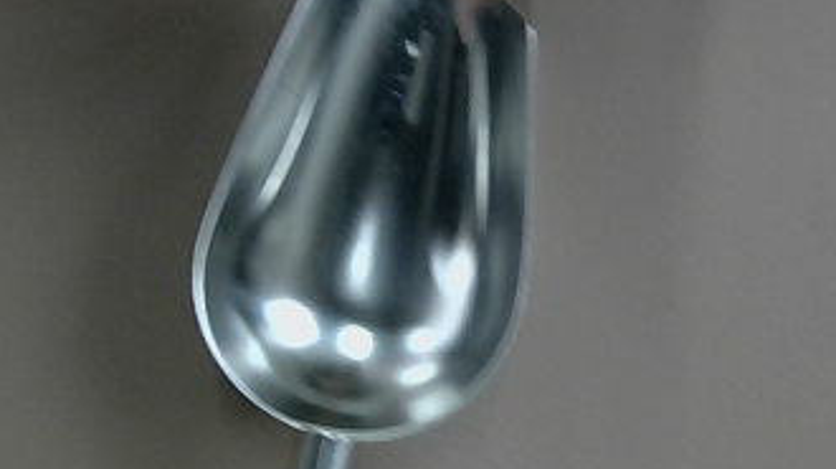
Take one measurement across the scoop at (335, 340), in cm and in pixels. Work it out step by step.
Actual size ≈ 9.2 cm
Edge pixels: (193, 293), (476, 388)
Size in the image = √((476 − 193)² + (388 − 293)²) = 299 px
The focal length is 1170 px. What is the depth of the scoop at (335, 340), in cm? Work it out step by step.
Distance = focal length × actual size / size in the image = 1170 × 9.2 / 299 = 36.0 cm
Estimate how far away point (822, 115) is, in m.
0.384
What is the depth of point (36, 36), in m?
0.378
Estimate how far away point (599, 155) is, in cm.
38.6
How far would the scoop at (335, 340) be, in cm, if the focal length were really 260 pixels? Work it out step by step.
Distance = focal length × actual size / size in the image = 260 × 9.2 / 299 = 8.0 cm
